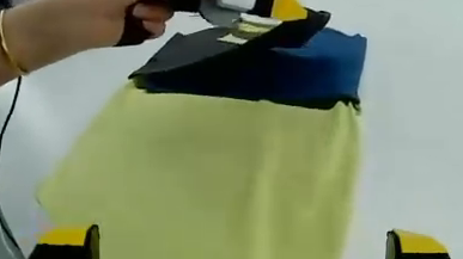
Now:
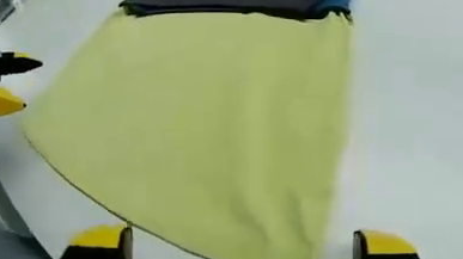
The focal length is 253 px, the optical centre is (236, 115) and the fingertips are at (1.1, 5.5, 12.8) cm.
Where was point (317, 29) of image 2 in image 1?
[325, 119]
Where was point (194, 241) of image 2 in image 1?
out of view
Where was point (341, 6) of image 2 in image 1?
[350, 95]
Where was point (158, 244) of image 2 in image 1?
out of view
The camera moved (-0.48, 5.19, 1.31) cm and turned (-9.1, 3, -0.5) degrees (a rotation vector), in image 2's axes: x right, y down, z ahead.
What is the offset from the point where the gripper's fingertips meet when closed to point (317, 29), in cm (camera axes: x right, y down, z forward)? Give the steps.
Match in image 1: (325, 119)
Lens distortion: too large to triangulate
Depth: about 22.6 cm
Right of the camera: about 7.8 cm
Down from the camera: about -8.4 cm
Offset = (right, down, depth) - fingertips = (7.8, -8.4, 22.6) - (1.1, 5.5, 12.8) = (6.7, -13.9, 9.8) cm
Between the fingers? no
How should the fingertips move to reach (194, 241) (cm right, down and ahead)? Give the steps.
Match in image 1: out of view, so can't triangulate
Depth: about 13.3 cm
Right of the camera: about -2.5 cm
Down from the camera: about 7.4 cm
Offset = (right, down, depth) - fingertips = (-2.5, 7.4, 13.3) - (1.1, 5.5, 12.8) = (-3.6, 1.9, 0.5) cm
Between the fingers? no
